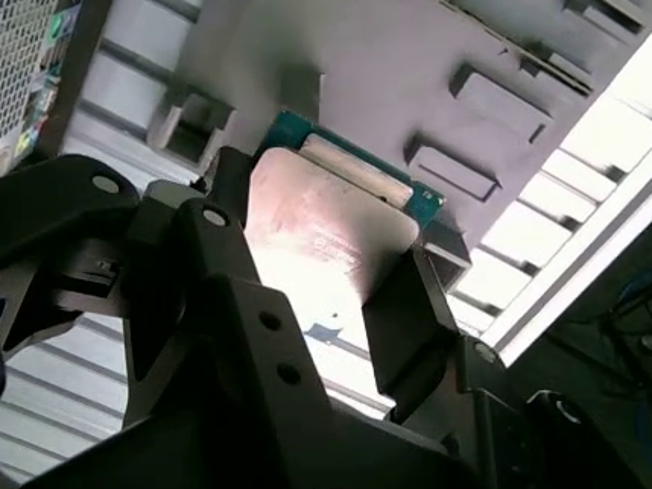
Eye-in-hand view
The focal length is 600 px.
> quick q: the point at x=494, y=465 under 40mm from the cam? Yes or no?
No
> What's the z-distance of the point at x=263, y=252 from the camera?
Approx. 5.9in
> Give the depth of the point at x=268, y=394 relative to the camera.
Approx. 2.9in
